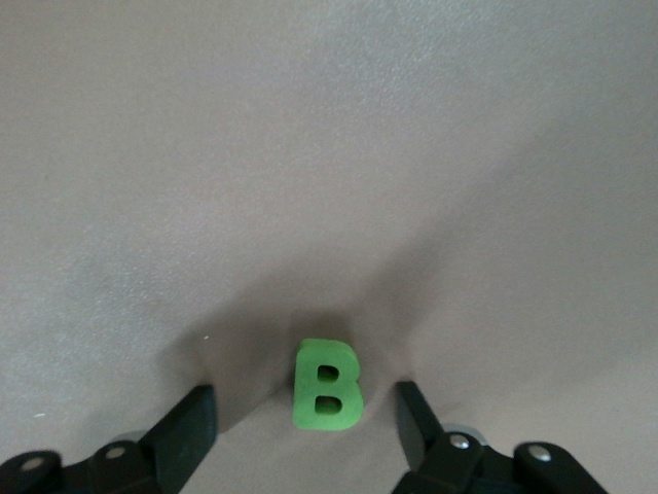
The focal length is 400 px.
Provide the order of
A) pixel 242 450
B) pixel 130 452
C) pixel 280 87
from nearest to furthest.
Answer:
pixel 130 452 < pixel 280 87 < pixel 242 450

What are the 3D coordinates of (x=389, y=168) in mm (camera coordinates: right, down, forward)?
(19, -27, 135)

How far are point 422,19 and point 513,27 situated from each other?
3.0cm

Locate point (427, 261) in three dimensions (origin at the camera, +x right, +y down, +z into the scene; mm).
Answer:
(34, 5, 141)

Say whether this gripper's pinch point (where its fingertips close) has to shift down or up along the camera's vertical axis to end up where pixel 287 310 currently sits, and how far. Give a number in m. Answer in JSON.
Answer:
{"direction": "up", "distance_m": 0.038}

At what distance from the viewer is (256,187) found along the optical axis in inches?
5.33

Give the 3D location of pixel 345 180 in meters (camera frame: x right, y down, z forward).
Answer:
(0.005, -0.023, 0.135)

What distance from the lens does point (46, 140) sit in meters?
0.132

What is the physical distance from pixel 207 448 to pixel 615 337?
156 mm

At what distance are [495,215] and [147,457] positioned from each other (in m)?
0.130

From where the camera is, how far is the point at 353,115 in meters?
0.132

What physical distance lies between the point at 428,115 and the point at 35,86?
0.425 feet

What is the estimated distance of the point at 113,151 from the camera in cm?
13.3

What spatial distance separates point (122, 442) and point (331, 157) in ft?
0.345

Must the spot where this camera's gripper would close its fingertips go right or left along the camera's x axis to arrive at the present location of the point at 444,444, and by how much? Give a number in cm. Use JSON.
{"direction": "right", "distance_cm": 4.1}

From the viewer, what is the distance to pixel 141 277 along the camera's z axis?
140 millimetres

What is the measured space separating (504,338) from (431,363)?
28mm

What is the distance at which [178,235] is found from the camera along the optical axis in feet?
0.451

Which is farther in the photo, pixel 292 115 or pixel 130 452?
pixel 292 115

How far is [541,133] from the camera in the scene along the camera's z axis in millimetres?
134

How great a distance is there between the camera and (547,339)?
146mm

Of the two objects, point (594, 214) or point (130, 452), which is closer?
point (130, 452)

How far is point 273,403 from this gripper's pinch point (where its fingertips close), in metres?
0.019

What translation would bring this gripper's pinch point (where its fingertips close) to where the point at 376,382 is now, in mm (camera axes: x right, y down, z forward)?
(28, -10, -16)

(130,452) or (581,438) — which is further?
(581,438)

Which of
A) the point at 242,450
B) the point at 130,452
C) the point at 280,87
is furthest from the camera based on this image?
the point at 242,450

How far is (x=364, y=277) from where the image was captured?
0.463 feet
